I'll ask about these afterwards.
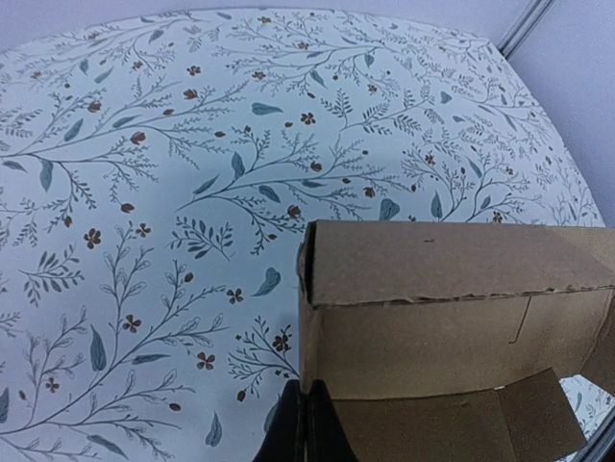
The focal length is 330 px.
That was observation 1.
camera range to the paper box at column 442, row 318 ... 0.138 meters.
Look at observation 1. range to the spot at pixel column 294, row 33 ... 0.389 meters.
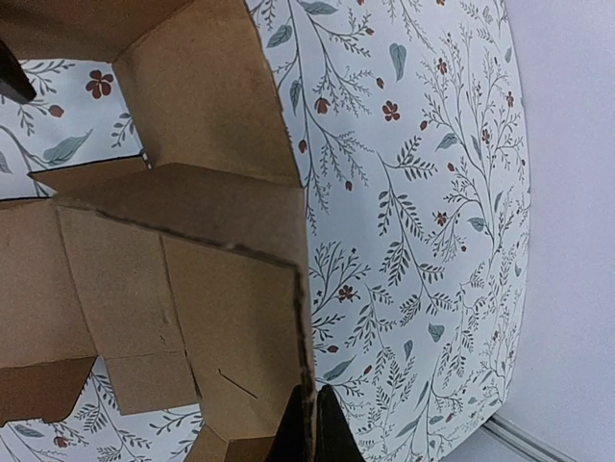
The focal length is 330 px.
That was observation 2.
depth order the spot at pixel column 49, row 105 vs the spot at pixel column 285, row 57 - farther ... The spot at pixel column 285, row 57.
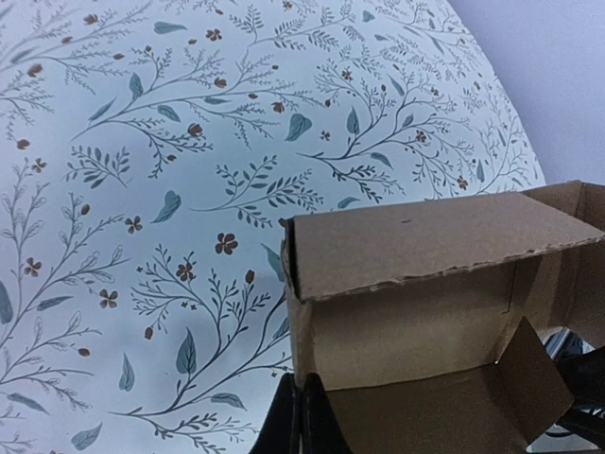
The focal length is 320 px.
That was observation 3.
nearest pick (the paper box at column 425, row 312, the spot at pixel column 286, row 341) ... The paper box at column 425, row 312.
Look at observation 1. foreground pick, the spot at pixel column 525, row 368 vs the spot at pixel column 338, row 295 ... The spot at pixel column 338, row 295.
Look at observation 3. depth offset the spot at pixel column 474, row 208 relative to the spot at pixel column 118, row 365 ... -0.060 meters.
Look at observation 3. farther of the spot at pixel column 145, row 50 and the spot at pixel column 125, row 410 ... The spot at pixel column 145, row 50.
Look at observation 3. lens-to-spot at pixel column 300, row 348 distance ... 0.082 meters.
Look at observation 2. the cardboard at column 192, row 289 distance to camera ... 0.156 meters.
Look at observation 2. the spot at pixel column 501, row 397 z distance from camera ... 0.443 meters.
